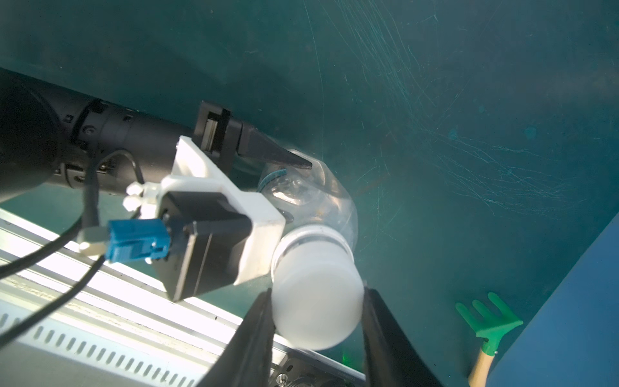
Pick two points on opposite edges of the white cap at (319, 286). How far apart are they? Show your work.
Physical size ~ 3.7 cm
Opposite edges: (272, 287), (363, 286)
Size in pixels = sqrt((363 - 272)**2 + (287 - 286)**2) = 91 px
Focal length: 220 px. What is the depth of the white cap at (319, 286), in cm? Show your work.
Distance from the camera = focal length * physical size / size in pixels = 220 * 3.7 / 91 = 8.9 cm
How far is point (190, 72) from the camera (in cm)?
21.4
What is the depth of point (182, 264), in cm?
8.3
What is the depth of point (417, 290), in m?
0.318
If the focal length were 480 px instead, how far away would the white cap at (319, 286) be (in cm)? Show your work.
Distance from the camera = focal length * physical size / size in pixels = 480 * 3.7 / 91 = 19.5 cm
